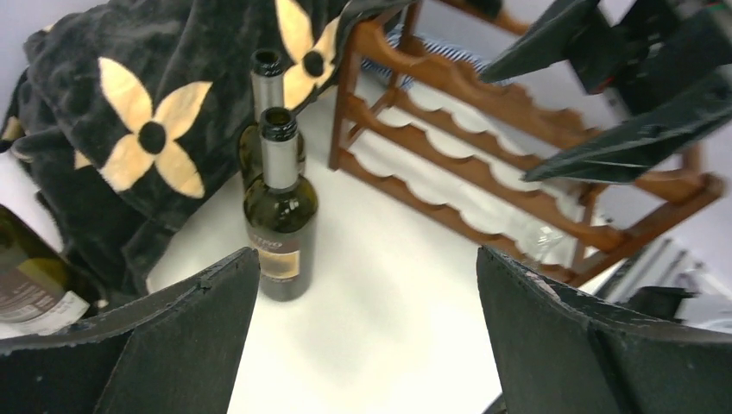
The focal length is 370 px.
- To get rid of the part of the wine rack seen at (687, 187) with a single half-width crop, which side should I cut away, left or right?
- right
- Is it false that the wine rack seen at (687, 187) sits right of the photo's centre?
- no
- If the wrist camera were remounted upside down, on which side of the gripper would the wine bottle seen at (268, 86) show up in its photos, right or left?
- right
